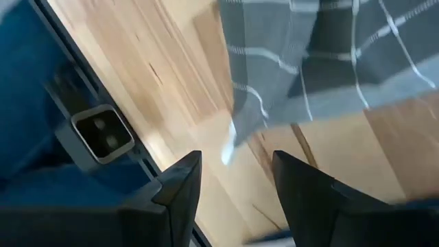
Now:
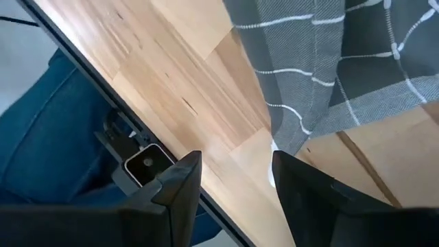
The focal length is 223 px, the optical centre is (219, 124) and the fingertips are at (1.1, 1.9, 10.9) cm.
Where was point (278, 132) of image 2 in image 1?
[238, 115]
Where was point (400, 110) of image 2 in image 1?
[348, 111]
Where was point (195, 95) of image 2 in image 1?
[164, 63]
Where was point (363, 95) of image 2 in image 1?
[319, 92]
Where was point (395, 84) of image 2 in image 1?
[347, 86]
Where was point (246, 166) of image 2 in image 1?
[203, 145]
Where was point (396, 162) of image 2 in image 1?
[335, 159]
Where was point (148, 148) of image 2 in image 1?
[104, 112]
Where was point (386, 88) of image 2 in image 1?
[339, 89]
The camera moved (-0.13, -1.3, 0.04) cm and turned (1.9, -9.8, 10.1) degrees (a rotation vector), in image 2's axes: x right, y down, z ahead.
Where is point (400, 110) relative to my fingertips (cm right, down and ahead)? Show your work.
In image 1: (348, 111)
Lens distortion: small
Corrected for the turn = (348, 111) rotated by (-1.9, 9.8, -10.1) degrees = (400, 88)
Parallax in y = 88 − 110 = -22 px
Pixels from centre = 88 − 124 = -36 px
Depth = (focal length × move down − pixels from centre × move ahead) ÷ parallax = (223 × (-1.3) − (-36) × 0.04) ÷ (-22) = (-289.9 − (-1.44)) ÷ (-22) = -288.46 ÷ (-22) = 13.1 cm
Right of the camera ≈ 10.8 cm
Down from the camera ≈ -0.9 cm
Offset = (right, down, depth) − fingertips = (10.8, -0.9, 13.1) − (1.1, 1.9, 10.9) = (9.7, -2.8, 2.2) cm
If I closed now, would that point be between the fingertips? no
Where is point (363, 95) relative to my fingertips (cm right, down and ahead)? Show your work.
In image 1: (319, 92)
Lens distortion: small
Corrected for the turn = (319, 92) rotated by (-1.9, 9.8, -10.1) degrees = (361, 75)
Parallax in y = 75 − 95 = -20 px
Pixels from centre = 75 − 124 = -49 px
Depth = (focal length × move down − pixels from centre × move ahead) ÷ parallax = (223 × (-1.3) − (-49) × 0.04) ÷ (-20) = (-289.9 − (-1.96)) ÷ (-20) = -287.94 ÷ (-20) = 14.4 cm
Right of the camera = (x − centre x) × depth ÷ focal length = (363 − 219) × 14.4 ÷ 223 = 9.3 cm
Down from the camera = (y − centre y) × depth ÷ focal length = (95 − 124) × 14.4 ÷ 223 = -1.9 cm
Offset = (right, down, depth) − fingertips = (9.3, -1.9, 14.4) − (1.1, 1.9, 10.9) = (8.2, -3.8, 3.5) cm
If I closed now, would that point be between the fingertips? no
